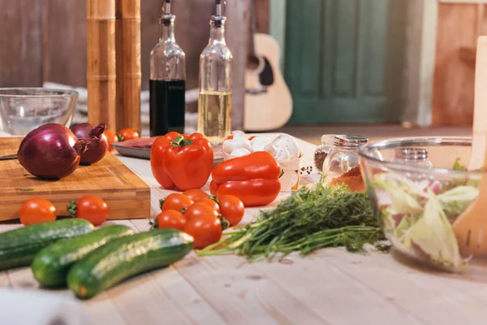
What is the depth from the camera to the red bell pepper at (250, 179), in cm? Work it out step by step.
Edges: (209, 185), (281, 185)
True span across the view ~ 13.5 cm
Apparent span = 281 - 209 = 72 px
Focal length ~ 730 px
Depth = focal length * true span / apparent span = 730 * 13.5 / 72 = 136.9 cm
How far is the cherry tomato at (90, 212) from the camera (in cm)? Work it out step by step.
Edges: (67, 210), (109, 210)
True span across the view ~ 6.7 cm
Apparent span = 109 - 67 = 42 px
Depth = focal length * true span / apparent span = 730 * 6.7 / 42 = 116.5 cm
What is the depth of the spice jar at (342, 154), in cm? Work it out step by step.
Edges: (351, 135), (334, 177)
True span across the view ~ 9.0 cm
Apparent span = sqrt((351 - 334)**2 + (177 - 135)**2) = 45 px
Depth = focal length * true span / apparent span = 730 * 9.0 / 45 = 146.0 cm
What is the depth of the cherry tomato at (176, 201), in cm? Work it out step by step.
Edges: (160, 201), (193, 202)
True span across the view ~ 5.3 cm
Apparent span = sqrt((193 - 160)**2 + (202 - 201)**2) = 33 px
Depth = focal length * true span / apparent span = 730 * 5.3 / 33 = 117.2 cm
